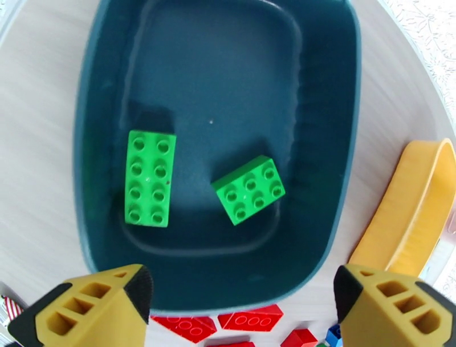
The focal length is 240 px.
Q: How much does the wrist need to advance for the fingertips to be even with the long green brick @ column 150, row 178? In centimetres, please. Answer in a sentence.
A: The approach-axis offset between the TCP and the long green brick @ column 150, row 178 is 7.1 cm.
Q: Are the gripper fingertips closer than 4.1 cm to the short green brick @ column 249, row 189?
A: No
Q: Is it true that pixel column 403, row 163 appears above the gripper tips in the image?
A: Yes.
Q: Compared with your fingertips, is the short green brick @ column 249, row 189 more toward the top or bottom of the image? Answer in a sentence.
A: The short green brick @ column 249, row 189 is nearer the top of the image than the fingertips.
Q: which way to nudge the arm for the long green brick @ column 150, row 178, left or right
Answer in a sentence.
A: To bring the tool in line with the long green brick @ column 150, row 178, nudge it left.
